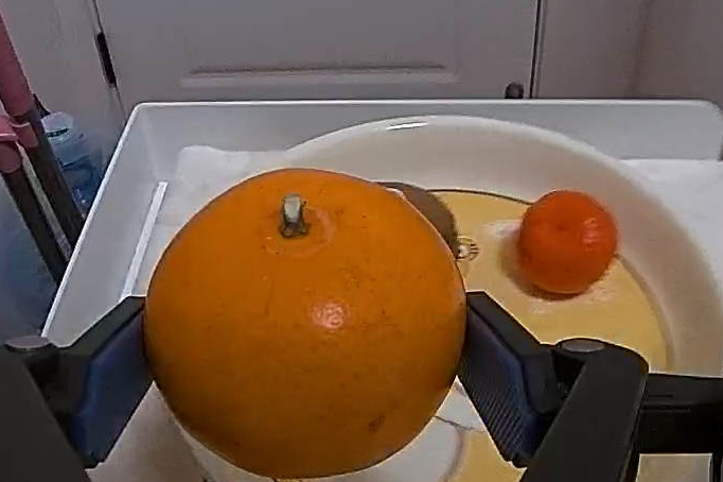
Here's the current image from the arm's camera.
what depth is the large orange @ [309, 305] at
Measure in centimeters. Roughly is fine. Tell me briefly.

The large orange @ [309, 305] sits about 12 centimetres away.

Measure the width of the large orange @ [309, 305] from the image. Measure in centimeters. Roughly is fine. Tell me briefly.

Looks like 5 centimetres.

